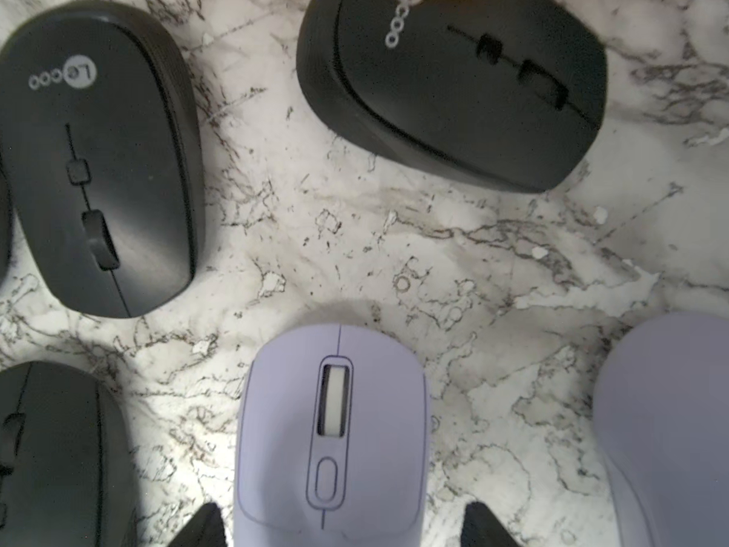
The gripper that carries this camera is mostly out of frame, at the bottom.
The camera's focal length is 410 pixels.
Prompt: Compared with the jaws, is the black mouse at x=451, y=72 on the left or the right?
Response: Right.

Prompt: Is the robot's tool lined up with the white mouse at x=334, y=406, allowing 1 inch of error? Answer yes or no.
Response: Yes.

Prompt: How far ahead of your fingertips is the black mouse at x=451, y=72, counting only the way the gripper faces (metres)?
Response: 0.069 metres.

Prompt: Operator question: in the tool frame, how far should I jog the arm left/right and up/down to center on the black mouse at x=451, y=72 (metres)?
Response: Right by 0.029 metres, then up by 0.091 metres.

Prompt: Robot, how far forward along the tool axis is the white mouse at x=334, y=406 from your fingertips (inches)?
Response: 1.1 inches.

